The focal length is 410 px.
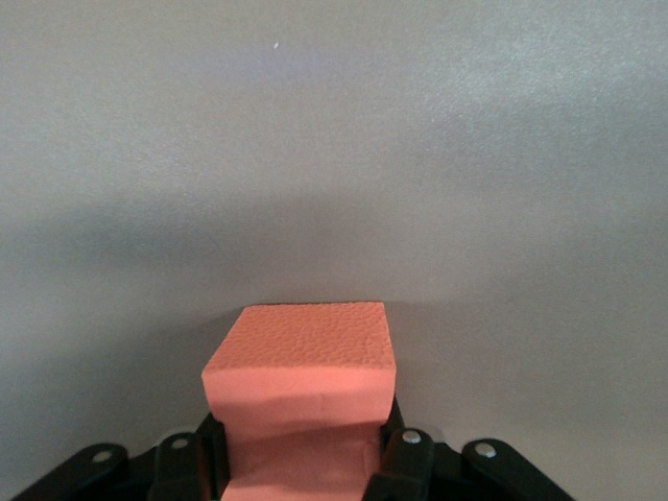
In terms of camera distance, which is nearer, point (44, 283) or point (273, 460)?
point (273, 460)

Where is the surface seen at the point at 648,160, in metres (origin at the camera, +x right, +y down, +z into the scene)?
(0.124, -0.037, 0.159)

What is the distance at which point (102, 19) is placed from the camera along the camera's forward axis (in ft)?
0.516

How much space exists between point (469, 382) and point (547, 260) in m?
0.065

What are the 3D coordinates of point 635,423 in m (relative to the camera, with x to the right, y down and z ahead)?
(0.137, 0.079, 0.184)

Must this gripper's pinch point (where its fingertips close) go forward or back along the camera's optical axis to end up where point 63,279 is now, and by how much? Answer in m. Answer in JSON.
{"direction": "forward", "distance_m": 0.019}

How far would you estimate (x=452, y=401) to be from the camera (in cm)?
18.7

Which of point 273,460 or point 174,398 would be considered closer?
point 273,460

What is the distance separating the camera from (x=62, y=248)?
18.0 centimetres

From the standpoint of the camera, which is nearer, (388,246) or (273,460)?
(273,460)

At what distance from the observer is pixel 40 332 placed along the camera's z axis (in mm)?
190

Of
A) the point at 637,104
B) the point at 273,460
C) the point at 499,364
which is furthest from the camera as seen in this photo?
the point at 499,364

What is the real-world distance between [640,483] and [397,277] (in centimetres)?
15.5

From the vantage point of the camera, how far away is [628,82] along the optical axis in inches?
6.02

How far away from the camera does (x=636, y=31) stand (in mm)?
149

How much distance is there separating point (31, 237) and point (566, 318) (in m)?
0.239

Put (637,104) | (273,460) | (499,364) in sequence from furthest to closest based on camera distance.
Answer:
(499,364) > (637,104) > (273,460)

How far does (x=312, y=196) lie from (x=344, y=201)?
1.4cm

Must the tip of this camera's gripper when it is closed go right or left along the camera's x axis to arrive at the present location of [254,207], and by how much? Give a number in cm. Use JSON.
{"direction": "left", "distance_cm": 2.4}

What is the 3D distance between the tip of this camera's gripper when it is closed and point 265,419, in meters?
0.042

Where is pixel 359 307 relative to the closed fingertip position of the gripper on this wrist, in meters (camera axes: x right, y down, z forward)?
(0.021, -0.037, 0.006)

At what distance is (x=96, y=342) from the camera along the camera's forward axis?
18.9 cm

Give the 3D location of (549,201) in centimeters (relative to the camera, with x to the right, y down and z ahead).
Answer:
(8.7, -2.1, 16.4)

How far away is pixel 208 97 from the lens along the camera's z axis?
16.2 centimetres

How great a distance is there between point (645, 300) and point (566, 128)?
0.082 meters

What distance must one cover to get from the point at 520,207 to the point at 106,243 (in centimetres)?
17.8

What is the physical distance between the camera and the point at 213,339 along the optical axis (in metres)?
0.186
